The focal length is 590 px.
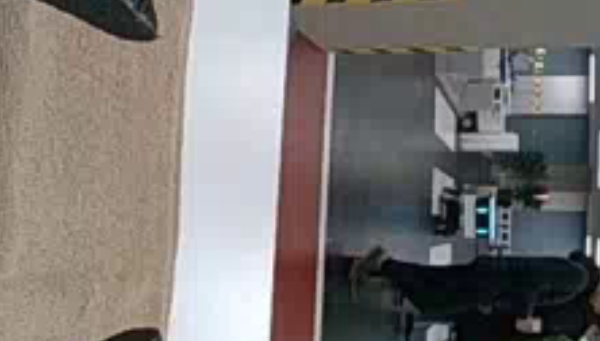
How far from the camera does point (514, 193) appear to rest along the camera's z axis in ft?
28.05

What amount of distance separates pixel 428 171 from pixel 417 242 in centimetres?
89.3

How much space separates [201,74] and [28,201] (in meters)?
0.20

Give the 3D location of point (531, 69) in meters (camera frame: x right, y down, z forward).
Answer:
(3.452, -1.523, 8.389)

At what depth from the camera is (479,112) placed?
8438mm

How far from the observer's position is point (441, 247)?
7329 mm

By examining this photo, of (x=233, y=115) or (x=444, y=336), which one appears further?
(x=444, y=336)

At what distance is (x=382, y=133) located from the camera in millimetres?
4451

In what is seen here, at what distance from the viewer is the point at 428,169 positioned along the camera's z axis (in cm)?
637.9

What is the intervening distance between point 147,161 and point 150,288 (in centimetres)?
8.5

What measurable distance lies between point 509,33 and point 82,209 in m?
2.52

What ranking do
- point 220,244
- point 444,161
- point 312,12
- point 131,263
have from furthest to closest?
point 444,161, point 312,12, point 220,244, point 131,263

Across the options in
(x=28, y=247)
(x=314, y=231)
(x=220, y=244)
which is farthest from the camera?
(x=314, y=231)

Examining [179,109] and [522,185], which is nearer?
[179,109]

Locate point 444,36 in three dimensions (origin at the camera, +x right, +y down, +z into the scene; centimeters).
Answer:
(67.0, -61.8, 265.1)

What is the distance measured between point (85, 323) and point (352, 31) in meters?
2.48

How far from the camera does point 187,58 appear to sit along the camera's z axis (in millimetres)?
442

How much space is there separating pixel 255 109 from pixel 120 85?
0.21 m

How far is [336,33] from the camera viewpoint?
2.78 metres

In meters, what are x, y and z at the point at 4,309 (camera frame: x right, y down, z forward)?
(-0.140, 0.067, 0.303)

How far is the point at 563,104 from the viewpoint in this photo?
26.956 ft

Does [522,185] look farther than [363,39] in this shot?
Yes

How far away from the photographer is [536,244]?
332.94 inches
